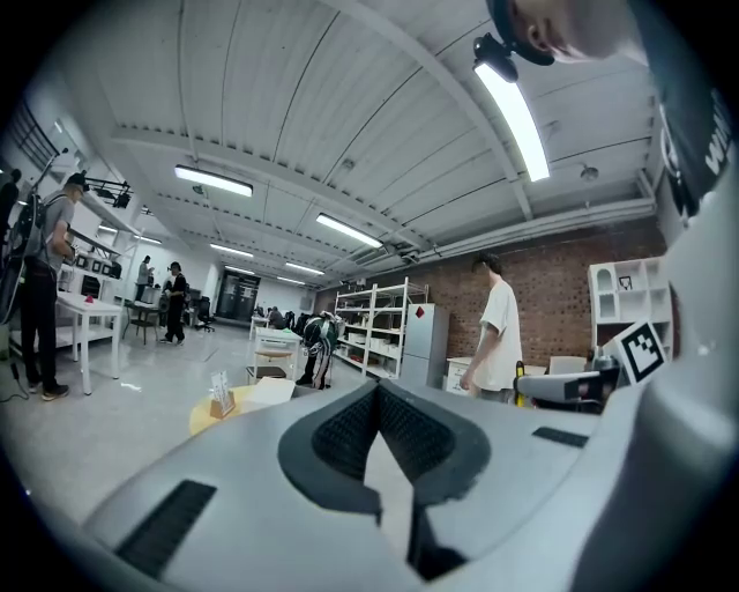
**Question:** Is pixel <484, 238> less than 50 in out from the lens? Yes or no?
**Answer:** no

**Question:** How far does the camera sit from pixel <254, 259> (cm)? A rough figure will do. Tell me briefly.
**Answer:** The camera is separated from pixel <254, 259> by 482 cm.

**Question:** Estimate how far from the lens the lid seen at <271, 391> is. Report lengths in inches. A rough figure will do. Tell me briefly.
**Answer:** The depth of the lid seen at <271, 391> is 22 in.

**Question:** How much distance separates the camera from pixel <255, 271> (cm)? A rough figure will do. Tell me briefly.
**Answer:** Measured from the camera, pixel <255, 271> is 489 cm away.

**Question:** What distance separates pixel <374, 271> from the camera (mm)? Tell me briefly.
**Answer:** The distance between the lens and pixel <374, 271> is 5049 mm.

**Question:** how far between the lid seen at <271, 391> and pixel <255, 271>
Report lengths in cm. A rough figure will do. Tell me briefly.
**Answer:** Taking depth into account, the lid seen at <271, 391> and pixel <255, 271> are 554 cm apart.

